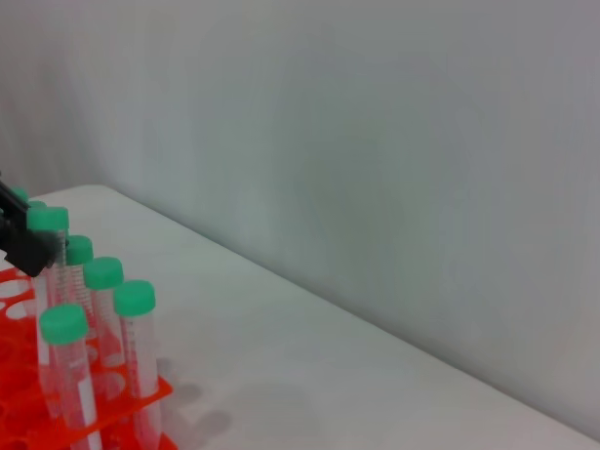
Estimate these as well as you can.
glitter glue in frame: no
distance from the tubes seen at <134, 300> to the spot at <384, 170>: 22 centimetres
